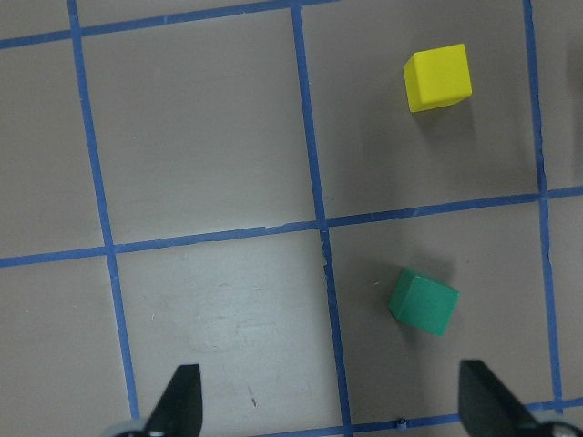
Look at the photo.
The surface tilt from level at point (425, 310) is 1 degree.
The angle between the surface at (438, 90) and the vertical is 88 degrees.
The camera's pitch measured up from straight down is 4 degrees.
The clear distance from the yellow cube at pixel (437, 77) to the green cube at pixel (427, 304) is 6.3 inches.
